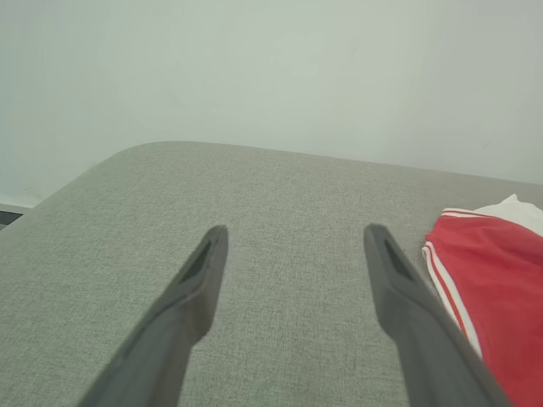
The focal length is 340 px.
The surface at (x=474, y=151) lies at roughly 61.0 centimeters from the camera.
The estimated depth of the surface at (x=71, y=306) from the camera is 23.8 centimeters.
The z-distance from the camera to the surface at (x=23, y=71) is 68.4 centimeters.
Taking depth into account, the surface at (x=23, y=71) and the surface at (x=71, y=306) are 65.1 centimeters apart.
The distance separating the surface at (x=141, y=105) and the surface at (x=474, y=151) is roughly 63.6 centimeters.
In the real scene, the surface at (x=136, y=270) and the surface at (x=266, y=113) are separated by 44.8 centimeters, point to point.
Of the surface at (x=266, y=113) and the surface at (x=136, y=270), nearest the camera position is the surface at (x=136, y=270).
